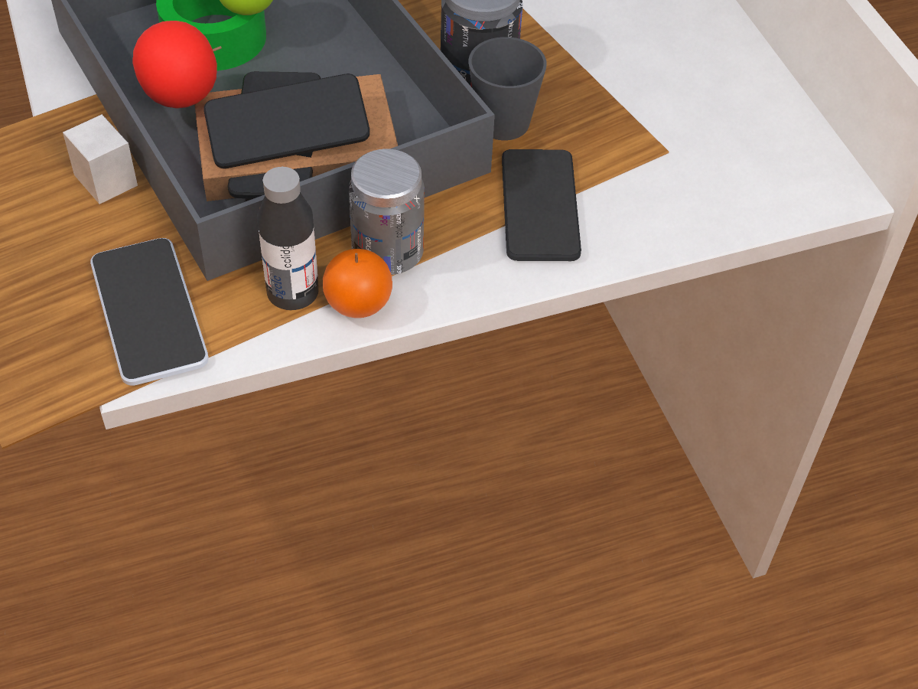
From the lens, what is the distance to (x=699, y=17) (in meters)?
1.492

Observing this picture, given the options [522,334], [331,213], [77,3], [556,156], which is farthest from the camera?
[522,334]

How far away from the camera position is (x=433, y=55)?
1332mm

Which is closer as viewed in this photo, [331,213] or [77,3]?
[331,213]

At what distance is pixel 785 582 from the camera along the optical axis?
1.868 m

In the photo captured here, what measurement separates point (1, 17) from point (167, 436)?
41.64 inches

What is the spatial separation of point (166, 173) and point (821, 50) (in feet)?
2.183

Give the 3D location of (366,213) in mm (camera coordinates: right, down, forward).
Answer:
(-80, -114, 1176)

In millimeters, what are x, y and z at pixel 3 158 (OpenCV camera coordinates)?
(-446, -182, 1321)

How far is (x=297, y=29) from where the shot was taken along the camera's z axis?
57.13 inches

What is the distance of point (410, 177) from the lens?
1.173m

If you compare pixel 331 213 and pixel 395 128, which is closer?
pixel 331 213

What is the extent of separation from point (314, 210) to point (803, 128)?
0.518m

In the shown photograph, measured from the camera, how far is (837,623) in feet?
6.009

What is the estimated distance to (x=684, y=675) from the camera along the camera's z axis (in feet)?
5.833

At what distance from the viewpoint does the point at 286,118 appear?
4.210 ft

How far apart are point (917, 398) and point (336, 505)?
903mm
